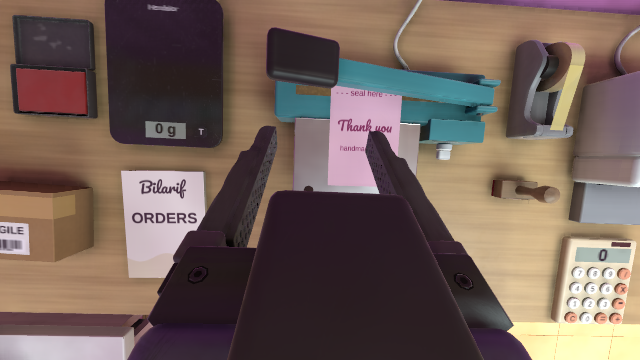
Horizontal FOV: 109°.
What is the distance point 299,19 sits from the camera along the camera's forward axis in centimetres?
36.0

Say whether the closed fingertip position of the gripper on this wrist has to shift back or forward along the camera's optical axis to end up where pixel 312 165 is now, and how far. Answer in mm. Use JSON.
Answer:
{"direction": "forward", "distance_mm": 161}

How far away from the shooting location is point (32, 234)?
320 millimetres

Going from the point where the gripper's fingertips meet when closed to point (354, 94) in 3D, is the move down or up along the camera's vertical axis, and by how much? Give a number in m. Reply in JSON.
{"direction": "up", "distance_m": 0.089}

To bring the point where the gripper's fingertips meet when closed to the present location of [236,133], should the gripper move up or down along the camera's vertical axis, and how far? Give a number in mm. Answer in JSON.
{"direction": "up", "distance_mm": 46}

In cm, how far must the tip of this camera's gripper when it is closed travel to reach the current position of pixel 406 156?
20.6

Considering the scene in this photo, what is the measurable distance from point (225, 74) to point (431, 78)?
0.301 metres

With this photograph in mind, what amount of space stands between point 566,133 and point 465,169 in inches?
5.34

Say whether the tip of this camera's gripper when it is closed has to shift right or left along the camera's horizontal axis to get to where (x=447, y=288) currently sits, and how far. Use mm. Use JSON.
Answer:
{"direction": "right", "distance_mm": 18}

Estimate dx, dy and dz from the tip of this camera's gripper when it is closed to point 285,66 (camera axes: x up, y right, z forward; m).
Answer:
(0.072, -0.033, 0.040)

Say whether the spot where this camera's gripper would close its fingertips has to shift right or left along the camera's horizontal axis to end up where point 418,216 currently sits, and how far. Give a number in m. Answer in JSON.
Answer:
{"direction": "right", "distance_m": 0.038}

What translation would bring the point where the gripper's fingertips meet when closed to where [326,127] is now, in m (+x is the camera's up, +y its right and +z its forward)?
(0.044, 0.008, 0.157)

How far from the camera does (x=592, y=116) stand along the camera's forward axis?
36.9 cm

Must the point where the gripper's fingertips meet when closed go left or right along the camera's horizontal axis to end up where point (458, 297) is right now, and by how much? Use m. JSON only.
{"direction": "right", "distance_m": 0.032}

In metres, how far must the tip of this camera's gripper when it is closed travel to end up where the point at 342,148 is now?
0.164

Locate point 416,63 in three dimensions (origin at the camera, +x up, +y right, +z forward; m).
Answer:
(0.190, 0.157, 0.373)

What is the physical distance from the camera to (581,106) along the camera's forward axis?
38.5 centimetres

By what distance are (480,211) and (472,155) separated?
0.327 feet

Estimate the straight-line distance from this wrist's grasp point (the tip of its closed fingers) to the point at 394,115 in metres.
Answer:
0.198

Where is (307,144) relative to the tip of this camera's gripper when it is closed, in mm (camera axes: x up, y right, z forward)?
(21, -19, 158)
